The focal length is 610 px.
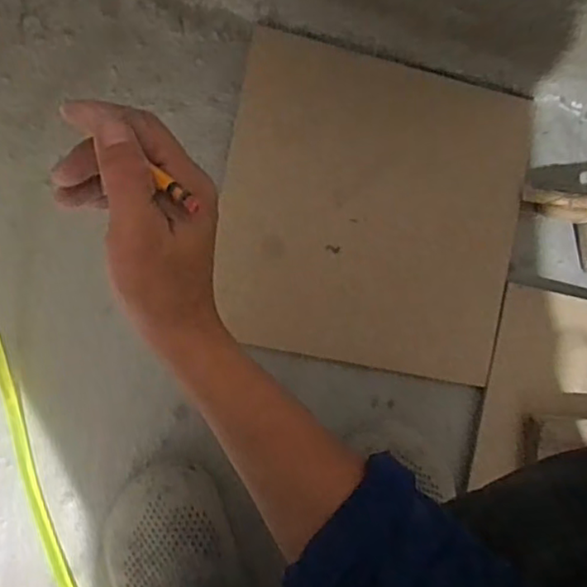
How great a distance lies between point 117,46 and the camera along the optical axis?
1.827 feet

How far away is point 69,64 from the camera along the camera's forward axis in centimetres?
55.1

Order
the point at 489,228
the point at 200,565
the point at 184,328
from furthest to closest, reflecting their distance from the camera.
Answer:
the point at 489,228
the point at 200,565
the point at 184,328

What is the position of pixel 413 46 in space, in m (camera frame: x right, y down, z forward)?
(0.111, -0.228, 0.560)

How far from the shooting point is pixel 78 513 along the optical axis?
55.6 centimetres

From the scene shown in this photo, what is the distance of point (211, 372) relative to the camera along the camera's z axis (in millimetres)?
321

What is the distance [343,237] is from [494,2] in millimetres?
233

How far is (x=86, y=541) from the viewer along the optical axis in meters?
0.556

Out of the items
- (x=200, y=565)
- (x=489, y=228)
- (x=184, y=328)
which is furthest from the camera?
(x=489, y=228)

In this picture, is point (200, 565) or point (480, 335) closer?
point (200, 565)

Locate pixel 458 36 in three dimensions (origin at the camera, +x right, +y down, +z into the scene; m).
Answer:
(0.145, -0.226, 0.532)

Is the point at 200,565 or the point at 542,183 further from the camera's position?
the point at 542,183

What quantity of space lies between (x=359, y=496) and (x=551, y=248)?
1.320ft

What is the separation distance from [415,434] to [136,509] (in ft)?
0.848

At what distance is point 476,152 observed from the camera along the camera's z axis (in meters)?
0.592

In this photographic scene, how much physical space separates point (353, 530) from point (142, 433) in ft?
0.997

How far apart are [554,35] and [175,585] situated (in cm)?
55.6

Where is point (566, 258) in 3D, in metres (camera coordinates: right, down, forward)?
(0.283, -0.036, 0.619)

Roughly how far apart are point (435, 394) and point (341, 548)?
0.299 m

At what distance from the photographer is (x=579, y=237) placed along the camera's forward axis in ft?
2.004

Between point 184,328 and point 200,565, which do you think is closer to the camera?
point 184,328

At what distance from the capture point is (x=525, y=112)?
1.988 ft

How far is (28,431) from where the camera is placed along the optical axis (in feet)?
1.799
